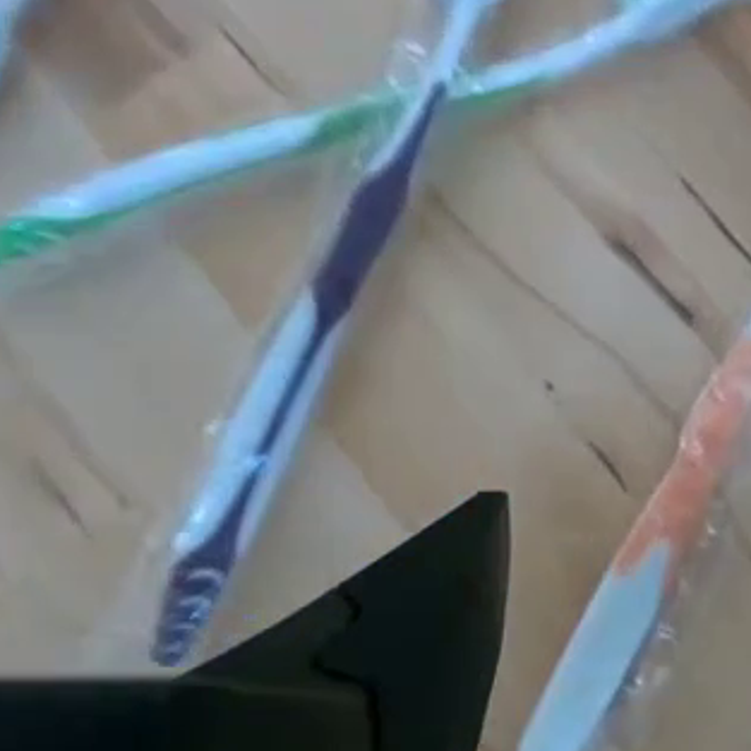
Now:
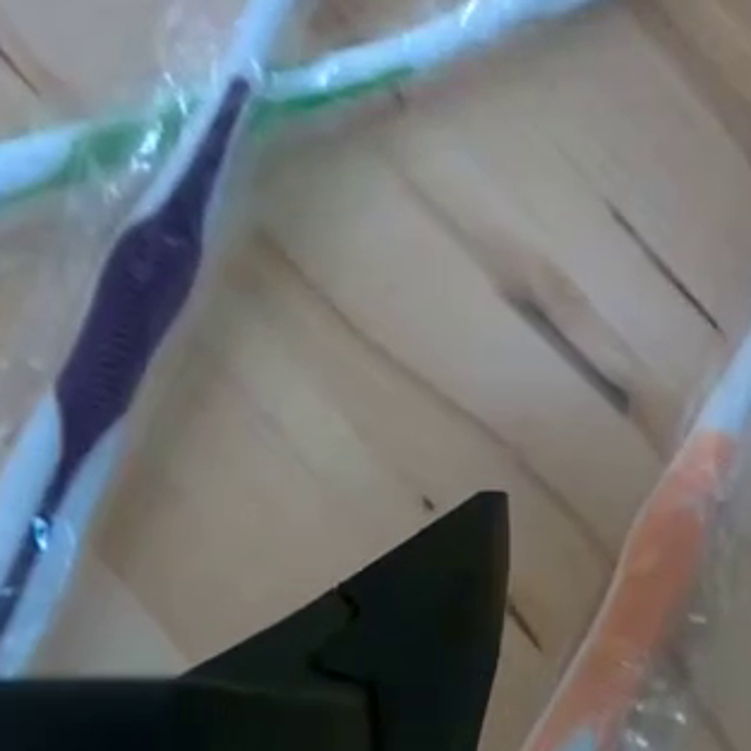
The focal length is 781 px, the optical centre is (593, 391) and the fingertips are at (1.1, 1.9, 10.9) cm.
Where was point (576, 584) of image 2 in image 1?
[652, 445]
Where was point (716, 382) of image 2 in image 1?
out of view
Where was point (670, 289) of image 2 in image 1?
[724, 239]
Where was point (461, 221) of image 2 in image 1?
[577, 189]
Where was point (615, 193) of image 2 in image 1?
[686, 170]
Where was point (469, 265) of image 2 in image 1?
[581, 220]
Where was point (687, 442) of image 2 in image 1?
[734, 349]
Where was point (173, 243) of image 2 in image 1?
[392, 194]
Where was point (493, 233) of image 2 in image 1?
[598, 198]
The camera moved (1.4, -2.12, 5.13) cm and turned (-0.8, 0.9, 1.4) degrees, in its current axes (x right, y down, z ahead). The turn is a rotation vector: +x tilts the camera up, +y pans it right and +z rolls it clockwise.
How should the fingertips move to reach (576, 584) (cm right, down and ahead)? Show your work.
Same point in image 1: (652, 445)
Lens distortion: small
Corrected for the turn = (652, 445) rotated by (0.8, -0.9, -1.4) degrees = (641, 433)
Disparity in y = 433 - 584 = -151 px
Pixels from centre = 433 - 391 = 42 px
Depth = (focal length * move down - pixels from centre * move ahead) / disparity = (781 * (-2.12) - 42 * 5.13) / (-151) = (-1655.72 - 215.46) / (-151) = -1871.18 / (-151) = 12.4 cm
Right of the camera = (x - centre x) * depth / focal length = (576 - 593) * 12.4 / 781 = -0.3 cm
Down from the camera = (y - centre y) * depth / focal length = (584 - 391) * 12.4 / 781 = 3.1 cm
Offset = (right, down, depth) - fingertips = (-0.3, 3.1, 12.4) - (1.1, 1.9, 10.9) = (-1.4, 1.2, 1.5) cm
Between the fingers? maybe
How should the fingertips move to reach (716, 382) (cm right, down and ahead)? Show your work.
Same point in image 1: out of view, so can't triangulate
Estimated depth: about 12.7 cm
Right of the camera = (x - centre x) * depth / focal length = (716 - 593) * 12.7 / 781 = 2.0 cm
Down from the camera = (y - centre y) * depth / focal length = (382 - 391) * 12.7 / 781 = -0.1 cm
Offset = (right, down, depth) - fingertips = (2.0, -0.1, 12.7) - (1.1, 1.9, 10.9) = (0.9, -2.0, 1.8) cm
Between the fingers? no
